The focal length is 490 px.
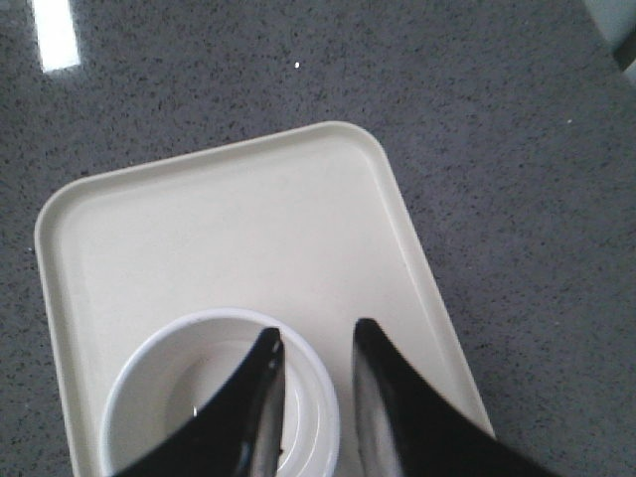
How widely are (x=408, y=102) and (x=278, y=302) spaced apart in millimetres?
174

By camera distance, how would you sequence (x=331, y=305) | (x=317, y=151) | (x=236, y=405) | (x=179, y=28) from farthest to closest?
(x=179, y=28)
(x=317, y=151)
(x=331, y=305)
(x=236, y=405)

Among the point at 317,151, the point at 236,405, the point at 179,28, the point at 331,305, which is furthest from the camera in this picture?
the point at 179,28

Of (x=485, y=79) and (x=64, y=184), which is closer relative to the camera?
(x=64, y=184)

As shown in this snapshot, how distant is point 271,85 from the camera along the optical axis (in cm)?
35.0

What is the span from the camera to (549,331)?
1.027 ft

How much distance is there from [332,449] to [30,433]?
0.174m

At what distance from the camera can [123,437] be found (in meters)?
0.217

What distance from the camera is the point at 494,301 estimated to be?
0.315m

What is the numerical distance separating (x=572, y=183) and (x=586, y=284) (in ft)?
0.239

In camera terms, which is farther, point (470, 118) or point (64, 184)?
point (470, 118)

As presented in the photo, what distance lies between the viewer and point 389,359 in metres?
0.094

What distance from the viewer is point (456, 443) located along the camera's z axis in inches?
2.64

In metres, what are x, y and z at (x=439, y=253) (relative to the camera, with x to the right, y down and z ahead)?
(0.082, 0.018, 0.322)

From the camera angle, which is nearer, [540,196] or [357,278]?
[357,278]

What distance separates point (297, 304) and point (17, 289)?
0.165 m

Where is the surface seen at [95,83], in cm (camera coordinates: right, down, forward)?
(-14.9, -9.7, 33.6)

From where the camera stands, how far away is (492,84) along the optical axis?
0.369 m

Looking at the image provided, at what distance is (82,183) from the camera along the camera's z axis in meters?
0.299

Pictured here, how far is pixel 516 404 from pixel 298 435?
0.132 m

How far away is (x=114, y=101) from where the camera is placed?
1.095 ft

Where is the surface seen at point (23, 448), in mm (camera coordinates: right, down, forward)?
(-157, 119, 265)

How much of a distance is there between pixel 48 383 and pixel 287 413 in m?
0.135
